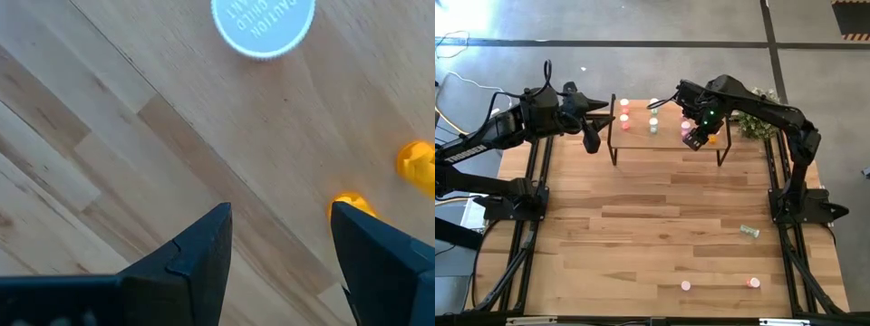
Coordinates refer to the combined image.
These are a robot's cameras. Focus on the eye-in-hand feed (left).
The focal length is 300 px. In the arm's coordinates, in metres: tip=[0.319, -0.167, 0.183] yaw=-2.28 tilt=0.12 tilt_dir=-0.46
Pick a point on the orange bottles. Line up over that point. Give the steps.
Orange bottles: at (434, 168)
Spot straight below the gripper: (281, 178)
Error right in the image ≈ 0.071 m
Error up in the image ≈ 0.009 m
Image right, in the arm's axes = (cos(yaw), sin(yaw)) = (cos(-2.28), sin(-2.28)) = (-0.651, -0.759)
Image up, in the arm's axes = (-sin(yaw), cos(yaw)) = (0.759, -0.651)
Move = error right × image right + error up × image up = 0.071 × (-0.651, -0.759) + 0.009 × (0.759, -0.651) = (-0.039, -0.060) m
Goal = tip + move = (0.319, -0.167) + (-0.039, -0.060) = (0.280, -0.227) m
Distance to move = √((-0.039)² + (-0.060)²) = 0.072 m
Lined up before moving (within 0.02 m)? 0.072 ≥ 0.02, so no
